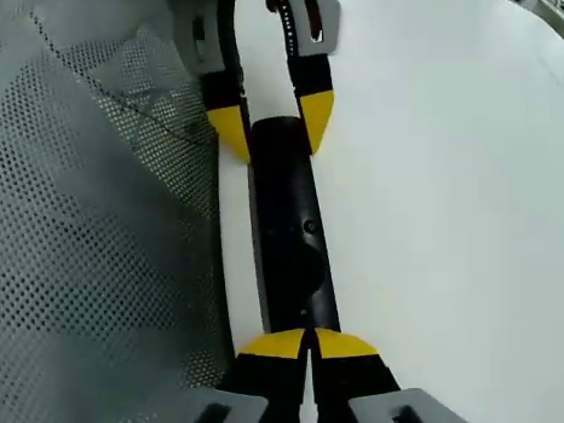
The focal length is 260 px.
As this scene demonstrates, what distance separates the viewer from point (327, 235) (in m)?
0.153

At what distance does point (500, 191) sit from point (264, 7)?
14.39 inches

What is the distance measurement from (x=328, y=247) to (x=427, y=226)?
6.8 centimetres

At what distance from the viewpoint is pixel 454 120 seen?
17.6 cm

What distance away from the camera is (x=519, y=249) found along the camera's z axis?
0.129 meters

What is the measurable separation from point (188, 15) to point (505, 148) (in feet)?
0.873

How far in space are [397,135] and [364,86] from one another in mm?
59

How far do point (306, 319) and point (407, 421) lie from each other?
0.089 metres

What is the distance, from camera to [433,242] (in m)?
0.143

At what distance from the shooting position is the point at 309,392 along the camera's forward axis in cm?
12.1

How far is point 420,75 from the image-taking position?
7.85 inches

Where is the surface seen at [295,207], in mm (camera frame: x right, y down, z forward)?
(8, -2, 149)

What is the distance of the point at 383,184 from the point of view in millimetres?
161

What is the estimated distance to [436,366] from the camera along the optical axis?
0.113 m

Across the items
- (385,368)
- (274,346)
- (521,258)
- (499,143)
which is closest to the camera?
(385,368)

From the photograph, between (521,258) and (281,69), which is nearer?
(521,258)

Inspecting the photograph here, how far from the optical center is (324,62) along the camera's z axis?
125mm

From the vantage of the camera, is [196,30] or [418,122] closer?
[196,30]

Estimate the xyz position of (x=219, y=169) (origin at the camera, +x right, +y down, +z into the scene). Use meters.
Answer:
(-0.045, -0.030, 0.179)

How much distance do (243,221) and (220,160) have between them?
0.173 feet

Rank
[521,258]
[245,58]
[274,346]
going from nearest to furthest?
[274,346], [521,258], [245,58]

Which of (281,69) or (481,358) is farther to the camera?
(281,69)

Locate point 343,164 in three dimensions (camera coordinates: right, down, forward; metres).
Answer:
(0.042, -0.032, 0.170)
